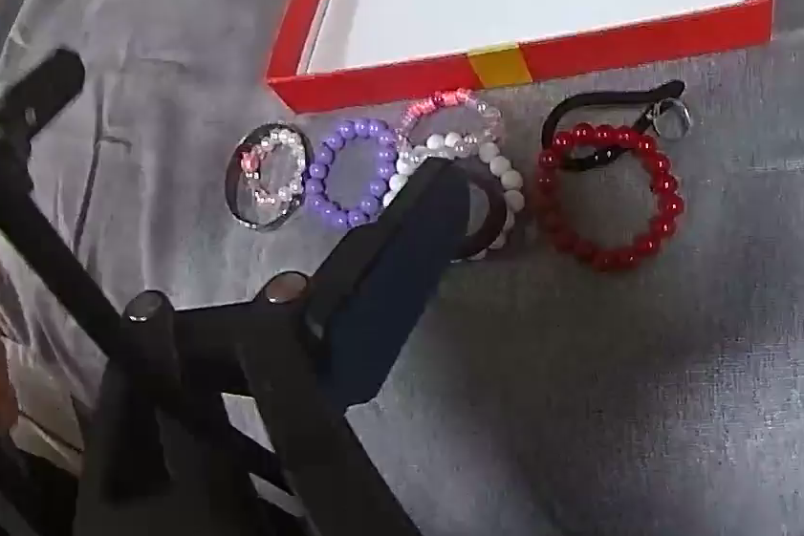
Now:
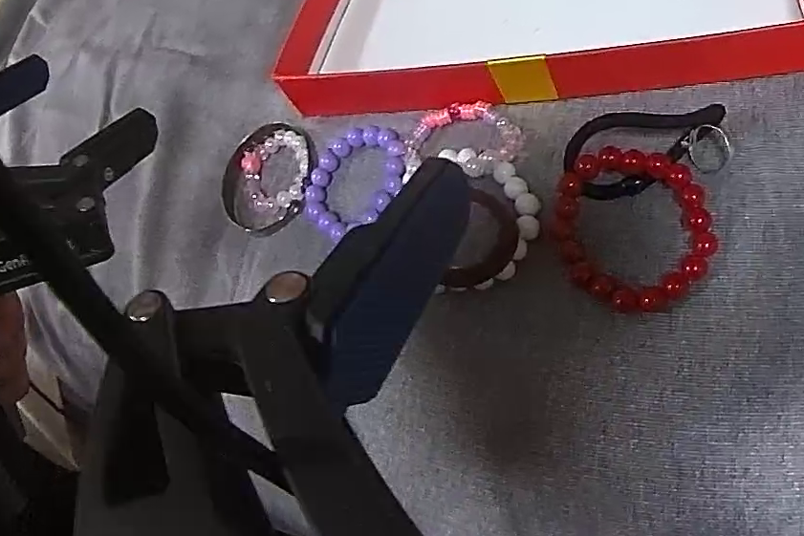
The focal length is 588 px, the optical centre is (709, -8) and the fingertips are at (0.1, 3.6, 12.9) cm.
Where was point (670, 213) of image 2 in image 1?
[640, 180]
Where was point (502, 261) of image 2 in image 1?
[493, 232]
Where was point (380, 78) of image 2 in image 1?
[366, 73]
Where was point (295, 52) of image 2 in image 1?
[283, 53]
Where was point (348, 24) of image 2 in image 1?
[329, 23]
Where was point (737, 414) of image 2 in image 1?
[711, 356]
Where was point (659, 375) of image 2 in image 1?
[639, 325]
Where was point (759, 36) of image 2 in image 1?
[713, 16]
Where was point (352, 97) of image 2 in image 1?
[341, 93]
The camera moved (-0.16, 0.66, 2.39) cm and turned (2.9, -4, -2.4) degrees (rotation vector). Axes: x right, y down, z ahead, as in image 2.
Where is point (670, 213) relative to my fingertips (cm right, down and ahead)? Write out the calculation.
Match in image 1: (640, 180)
Lens distortion: small
With the camera's turn undone = (640, 180) rotated by (-2.9, 4, 2.4) degrees = (672, 210)
Shift in y = 210 - 213 = -3 px, too small to triangulate
Estimated depth ≈ 21.1 cm
Right of the camera ≈ -1.5 cm
Down from the camera ≈ 8.4 cm
From the fingertips = (right, down, depth) - fingertips = (-1.5, 8.4, 21.1) - (0.1, 3.6, 12.9) = (-1.6, 4.8, 8.2) cm
Between the fingers? no
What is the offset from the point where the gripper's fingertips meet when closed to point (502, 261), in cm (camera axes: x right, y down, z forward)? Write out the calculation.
Match in image 1: (493, 232)
Lens distortion: too large to triangulate
Estimated depth ≈ 19.1 cm
Right of the camera ≈ -7.6 cm
Down from the camera ≈ 9.9 cm
From the fingertips = (right, down, depth) - fingertips = (-7.6, 9.9, 19.1) - (0.1, 3.6, 12.9) = (-7.7, 6.3, 6.2) cm
Between the fingers? no
